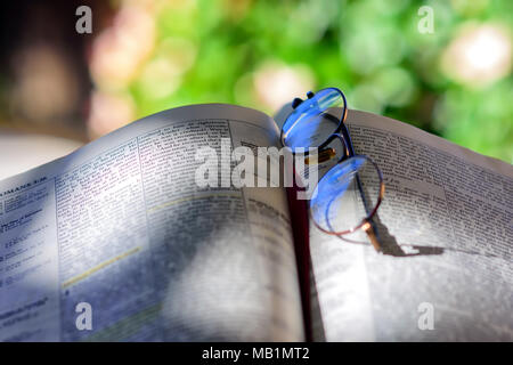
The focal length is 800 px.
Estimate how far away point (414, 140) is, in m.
0.543
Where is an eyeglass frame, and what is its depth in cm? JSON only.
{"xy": [345, 156], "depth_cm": 52.5}
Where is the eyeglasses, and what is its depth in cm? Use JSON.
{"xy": [342, 179], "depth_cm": 51.0}
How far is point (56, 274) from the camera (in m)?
0.477
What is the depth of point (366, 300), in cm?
44.6
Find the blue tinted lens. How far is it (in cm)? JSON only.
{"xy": [345, 195], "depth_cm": 50.7}
